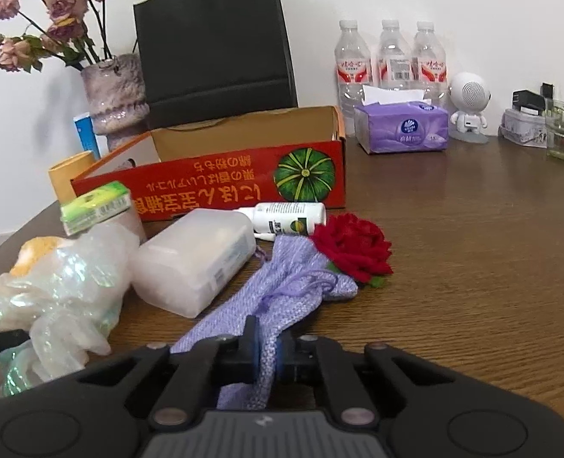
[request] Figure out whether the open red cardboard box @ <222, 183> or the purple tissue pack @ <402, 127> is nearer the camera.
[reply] The open red cardboard box is in front.
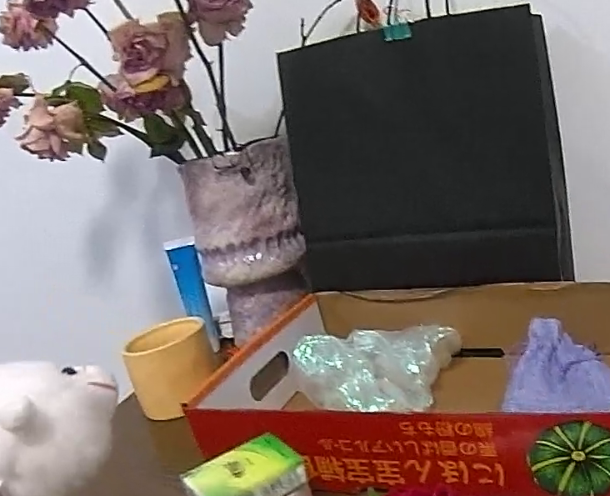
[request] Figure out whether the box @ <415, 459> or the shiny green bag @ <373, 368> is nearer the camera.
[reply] The box is in front.
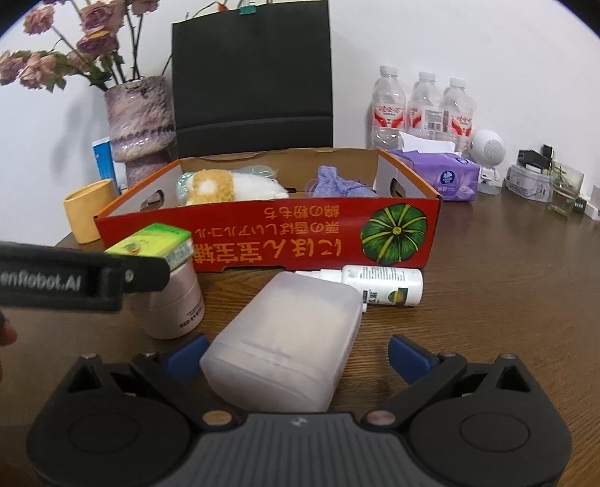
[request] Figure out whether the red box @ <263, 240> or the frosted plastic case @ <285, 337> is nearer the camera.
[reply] The frosted plastic case is in front.
